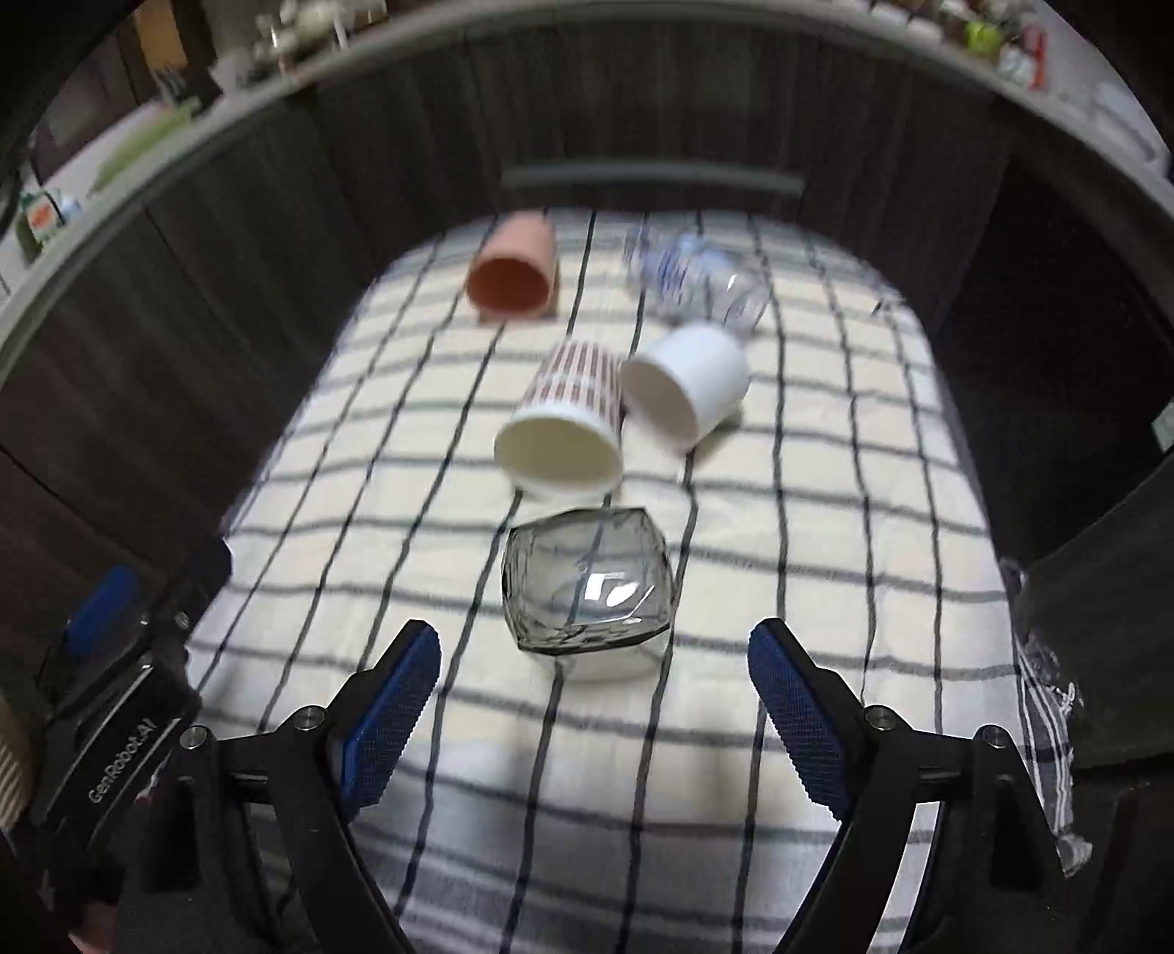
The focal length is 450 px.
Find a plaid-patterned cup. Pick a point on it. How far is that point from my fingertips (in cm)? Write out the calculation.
Where the fingertips would meet: pixel (597, 628), depth ~ 12.9 cm
Plaid-patterned cup: pixel (560, 442), depth ~ 24.5 cm
Forward = object depth - fingertip depth = 24.5 - 12.9 = 11.6 cm
Right of the fingertips ~ -2.0 cm
Down from the fingertips ~ -7.0 cm
Distance = sqrt(forward**2 + right**2 + down**2) = sqrt(11.6**2 + (-2.0)**2 + (-7.0)**2) = 13.7 cm
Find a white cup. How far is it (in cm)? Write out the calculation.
Pixel: (687, 382)
Edge pixels: (653, 342), (722, 420)
Size in pixels = sqrt((722 - 653)**2 + (420 - 342)**2) = 104 px
Physical size ~ 6.2 cm
Depth = focal length * physical size / size in pixels = 450 * 6.2 / 104 = 26.8 cm
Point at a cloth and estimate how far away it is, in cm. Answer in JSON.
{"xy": [544, 816], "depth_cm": 19.6}
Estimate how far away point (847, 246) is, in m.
0.72
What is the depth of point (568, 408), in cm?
23.3
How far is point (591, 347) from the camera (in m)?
0.28
